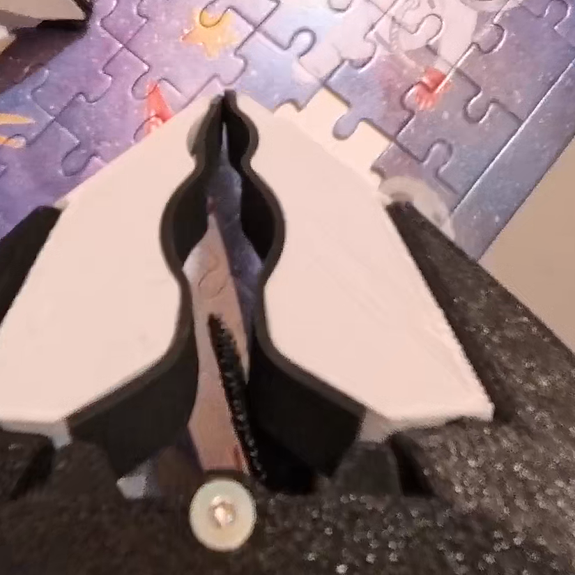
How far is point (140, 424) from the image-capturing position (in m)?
0.075

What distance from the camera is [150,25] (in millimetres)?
157

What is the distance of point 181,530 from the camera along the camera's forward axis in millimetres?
56

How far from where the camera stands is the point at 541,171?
0.177 metres

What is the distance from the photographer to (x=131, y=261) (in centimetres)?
8.4

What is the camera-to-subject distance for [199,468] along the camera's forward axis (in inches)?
6.70

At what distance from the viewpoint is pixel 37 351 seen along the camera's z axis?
0.072 meters

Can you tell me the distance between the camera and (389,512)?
59 mm

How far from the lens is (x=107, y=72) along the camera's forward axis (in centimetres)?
15.7
